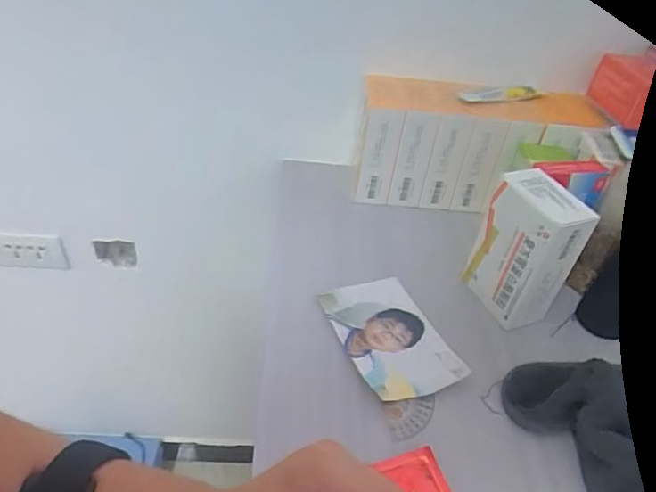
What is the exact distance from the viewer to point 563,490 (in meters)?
0.43

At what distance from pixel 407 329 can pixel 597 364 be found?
0.588 ft

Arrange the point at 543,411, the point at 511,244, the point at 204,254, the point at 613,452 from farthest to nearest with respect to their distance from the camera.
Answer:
the point at 204,254, the point at 511,244, the point at 543,411, the point at 613,452

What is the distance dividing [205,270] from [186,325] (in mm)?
126

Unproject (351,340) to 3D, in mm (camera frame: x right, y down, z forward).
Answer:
(24, 95, 525)

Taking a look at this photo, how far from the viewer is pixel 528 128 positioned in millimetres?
652

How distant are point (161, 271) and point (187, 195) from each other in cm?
16.2

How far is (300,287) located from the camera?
2.972 feet

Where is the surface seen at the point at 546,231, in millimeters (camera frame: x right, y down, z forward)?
(202, -14, 481)

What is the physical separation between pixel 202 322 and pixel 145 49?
1.657 ft

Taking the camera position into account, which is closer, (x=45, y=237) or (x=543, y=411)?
(x=543, y=411)

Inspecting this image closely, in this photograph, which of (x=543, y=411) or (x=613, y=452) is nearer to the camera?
(x=613, y=452)

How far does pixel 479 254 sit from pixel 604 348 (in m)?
0.17

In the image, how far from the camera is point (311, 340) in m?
0.93

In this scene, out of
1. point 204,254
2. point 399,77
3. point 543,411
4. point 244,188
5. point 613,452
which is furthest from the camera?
point 204,254

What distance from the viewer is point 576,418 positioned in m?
0.46

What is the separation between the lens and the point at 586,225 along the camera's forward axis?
0.49 meters

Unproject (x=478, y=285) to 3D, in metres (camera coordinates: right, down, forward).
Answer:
(0.169, 0.045, 0.589)

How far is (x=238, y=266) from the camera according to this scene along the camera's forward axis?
91.8 cm

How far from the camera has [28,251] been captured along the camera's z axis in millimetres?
862

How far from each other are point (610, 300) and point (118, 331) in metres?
0.80

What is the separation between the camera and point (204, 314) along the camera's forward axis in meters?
0.96

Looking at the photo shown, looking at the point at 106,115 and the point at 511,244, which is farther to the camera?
the point at 106,115
